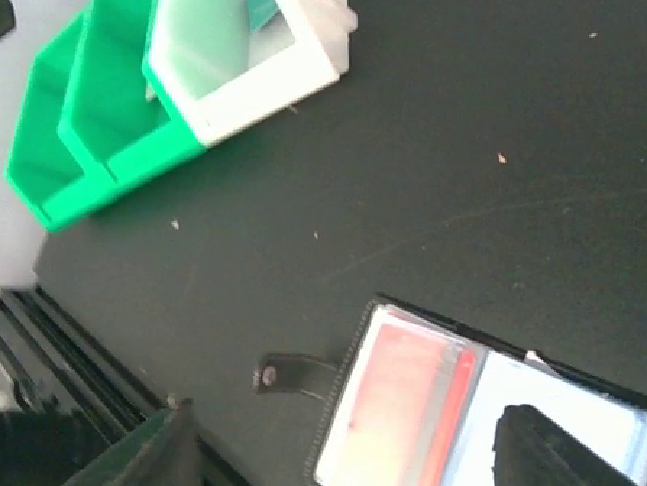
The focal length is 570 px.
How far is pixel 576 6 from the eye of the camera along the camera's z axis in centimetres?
26.4

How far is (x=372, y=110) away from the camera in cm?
33.7

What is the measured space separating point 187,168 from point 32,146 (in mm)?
189

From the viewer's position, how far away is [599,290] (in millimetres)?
222

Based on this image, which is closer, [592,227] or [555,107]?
[592,227]

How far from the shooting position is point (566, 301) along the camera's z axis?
0.753 feet

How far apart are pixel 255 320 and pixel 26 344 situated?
32.8 centimetres

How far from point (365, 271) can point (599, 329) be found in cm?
12.4

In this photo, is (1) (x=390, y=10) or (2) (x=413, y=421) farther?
(1) (x=390, y=10)

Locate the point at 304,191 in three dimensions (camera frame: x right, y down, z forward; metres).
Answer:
(-0.012, -0.032, 0.357)

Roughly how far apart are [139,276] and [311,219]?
0.629 ft

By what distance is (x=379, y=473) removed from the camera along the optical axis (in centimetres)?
25.5

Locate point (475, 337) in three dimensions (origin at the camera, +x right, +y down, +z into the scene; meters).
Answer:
(0.068, 0.042, 0.253)

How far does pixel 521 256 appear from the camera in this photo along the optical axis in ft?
0.814

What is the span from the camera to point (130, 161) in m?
0.441

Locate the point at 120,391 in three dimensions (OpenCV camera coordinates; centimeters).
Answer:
(-15.5, 11.4, 43.5)

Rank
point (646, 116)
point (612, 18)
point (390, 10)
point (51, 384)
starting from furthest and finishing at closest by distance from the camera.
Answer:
1. point (51, 384)
2. point (390, 10)
3. point (612, 18)
4. point (646, 116)

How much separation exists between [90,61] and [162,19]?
126 millimetres

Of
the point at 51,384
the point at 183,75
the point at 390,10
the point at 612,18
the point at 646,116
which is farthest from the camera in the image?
the point at 51,384

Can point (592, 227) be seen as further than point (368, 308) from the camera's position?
No

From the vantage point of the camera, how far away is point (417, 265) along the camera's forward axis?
0.285 meters

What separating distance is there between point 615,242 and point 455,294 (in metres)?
0.073

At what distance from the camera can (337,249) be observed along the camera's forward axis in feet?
1.065
